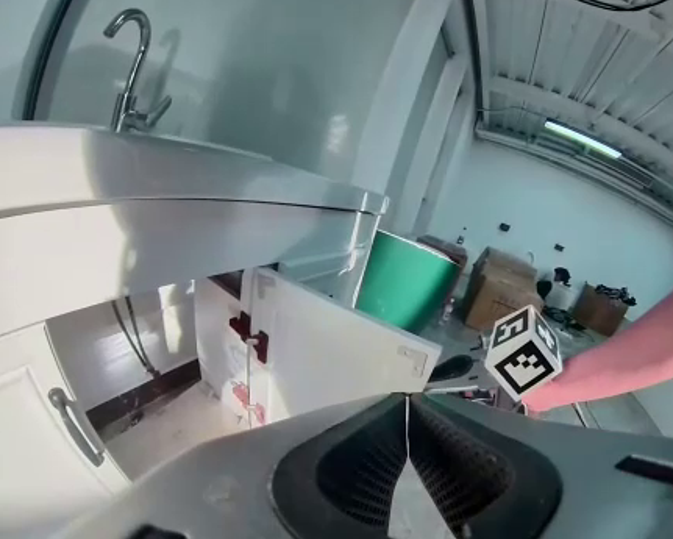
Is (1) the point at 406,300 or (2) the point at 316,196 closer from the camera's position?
(2) the point at 316,196

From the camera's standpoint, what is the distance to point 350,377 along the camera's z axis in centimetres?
28.7

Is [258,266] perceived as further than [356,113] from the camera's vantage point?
No

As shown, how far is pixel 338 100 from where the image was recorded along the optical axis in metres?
1.097

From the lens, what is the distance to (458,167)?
10.627ft

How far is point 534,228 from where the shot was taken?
122.89 inches

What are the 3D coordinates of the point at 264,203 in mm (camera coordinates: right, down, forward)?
(-91, -81, 297)

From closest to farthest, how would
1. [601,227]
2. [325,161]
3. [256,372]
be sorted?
[256,372]
[325,161]
[601,227]

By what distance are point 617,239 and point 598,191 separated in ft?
3.139

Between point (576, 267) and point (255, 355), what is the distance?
4.878 metres

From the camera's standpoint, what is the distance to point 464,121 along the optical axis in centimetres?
260.7

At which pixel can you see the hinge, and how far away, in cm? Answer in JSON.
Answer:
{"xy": [253, 341], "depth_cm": 37.6}

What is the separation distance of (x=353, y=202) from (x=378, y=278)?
1.485ft

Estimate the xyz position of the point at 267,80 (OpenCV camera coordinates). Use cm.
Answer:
(-28.9, -68.9, 76.6)

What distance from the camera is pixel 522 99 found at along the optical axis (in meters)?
2.090

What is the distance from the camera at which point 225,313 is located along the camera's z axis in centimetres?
43.5

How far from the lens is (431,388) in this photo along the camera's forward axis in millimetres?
279

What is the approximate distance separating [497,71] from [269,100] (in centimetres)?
312.6
